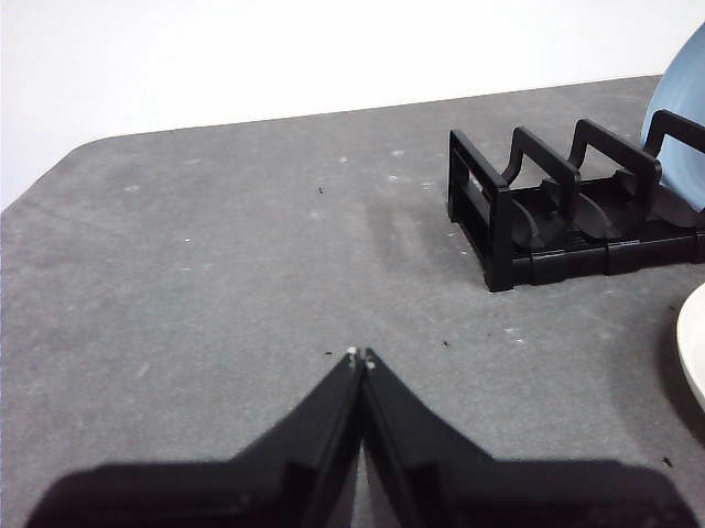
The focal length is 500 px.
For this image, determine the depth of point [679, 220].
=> 36 centimeters
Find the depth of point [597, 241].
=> 35 centimeters
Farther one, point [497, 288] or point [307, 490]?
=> Point [497, 288]
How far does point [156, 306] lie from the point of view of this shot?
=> 36 centimeters
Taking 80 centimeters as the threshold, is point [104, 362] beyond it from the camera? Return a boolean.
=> False
